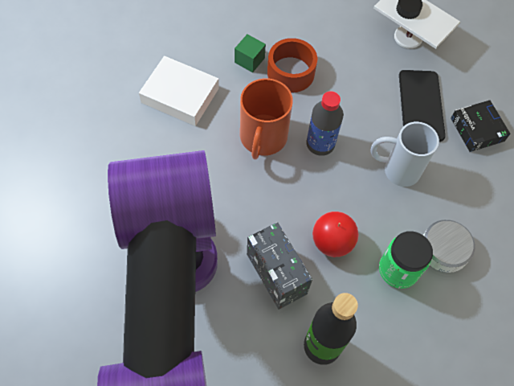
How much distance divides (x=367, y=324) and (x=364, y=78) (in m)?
0.487

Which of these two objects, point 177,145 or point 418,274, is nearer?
point 418,274

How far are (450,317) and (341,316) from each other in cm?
32.0

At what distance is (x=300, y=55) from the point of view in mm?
1228

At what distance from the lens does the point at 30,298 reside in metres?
1.010

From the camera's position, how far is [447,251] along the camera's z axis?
1.032 meters

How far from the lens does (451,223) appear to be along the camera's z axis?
105.4 cm

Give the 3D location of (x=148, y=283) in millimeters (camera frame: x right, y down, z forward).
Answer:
(-94, 79, 544)

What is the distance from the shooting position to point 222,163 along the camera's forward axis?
113.0 cm

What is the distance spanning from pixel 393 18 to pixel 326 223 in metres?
0.454

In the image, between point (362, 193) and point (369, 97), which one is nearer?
point (362, 193)

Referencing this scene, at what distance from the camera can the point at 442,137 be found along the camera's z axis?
1.161 m

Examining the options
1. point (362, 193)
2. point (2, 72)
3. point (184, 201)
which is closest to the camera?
point (184, 201)

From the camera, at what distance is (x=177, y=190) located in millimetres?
553

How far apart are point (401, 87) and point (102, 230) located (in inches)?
24.43

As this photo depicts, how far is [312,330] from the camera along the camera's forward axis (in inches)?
34.93

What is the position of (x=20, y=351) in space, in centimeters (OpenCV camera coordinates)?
(-36.7, 24.6, 97.2)
